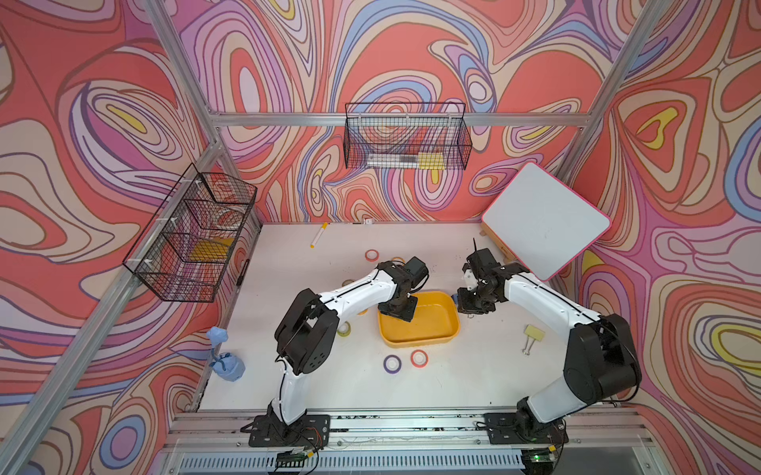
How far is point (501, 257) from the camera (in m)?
1.099
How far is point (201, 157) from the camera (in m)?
0.883
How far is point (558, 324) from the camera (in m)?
0.510
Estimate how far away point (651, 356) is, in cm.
72.9
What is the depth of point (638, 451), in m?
0.723
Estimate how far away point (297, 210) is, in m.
1.213
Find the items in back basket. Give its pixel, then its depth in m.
(376, 160), 0.833 m
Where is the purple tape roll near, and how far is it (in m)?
(392, 364), 0.857 m
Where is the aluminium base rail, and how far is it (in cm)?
(452, 440), 74.1 cm
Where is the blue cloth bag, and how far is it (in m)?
(230, 367), 0.785 m
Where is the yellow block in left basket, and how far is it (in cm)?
(208, 248), 72.4 cm
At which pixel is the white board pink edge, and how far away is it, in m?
(547, 228), 0.978 m
